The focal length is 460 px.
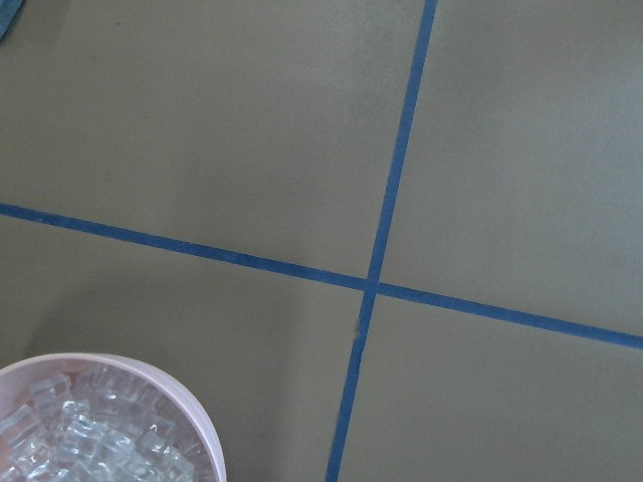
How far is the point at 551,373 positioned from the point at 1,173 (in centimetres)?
49.8

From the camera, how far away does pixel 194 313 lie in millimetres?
393

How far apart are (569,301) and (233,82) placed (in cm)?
33.7

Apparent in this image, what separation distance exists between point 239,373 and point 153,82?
26.0 cm

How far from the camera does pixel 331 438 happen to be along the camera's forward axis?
1.262 feet

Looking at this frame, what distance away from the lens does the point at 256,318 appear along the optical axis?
0.39m

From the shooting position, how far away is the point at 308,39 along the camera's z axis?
0.40 meters

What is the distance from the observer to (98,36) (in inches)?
16.02

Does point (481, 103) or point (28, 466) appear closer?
point (28, 466)

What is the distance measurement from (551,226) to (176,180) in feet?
1.04

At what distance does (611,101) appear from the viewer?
0.39 meters

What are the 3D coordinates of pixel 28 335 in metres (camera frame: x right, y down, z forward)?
(-0.251, 0.083, 0.396)

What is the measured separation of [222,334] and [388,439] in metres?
0.16

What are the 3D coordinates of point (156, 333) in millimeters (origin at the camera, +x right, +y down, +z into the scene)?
(-141, 80, 393)

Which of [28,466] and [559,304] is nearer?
[28,466]

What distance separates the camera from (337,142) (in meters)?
0.40

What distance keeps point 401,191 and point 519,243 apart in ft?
0.35

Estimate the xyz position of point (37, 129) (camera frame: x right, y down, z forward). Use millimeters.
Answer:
(-249, -97, 405)

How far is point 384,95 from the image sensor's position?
39.6 cm

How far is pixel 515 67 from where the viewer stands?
1.290ft

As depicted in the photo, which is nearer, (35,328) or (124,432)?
(124,432)
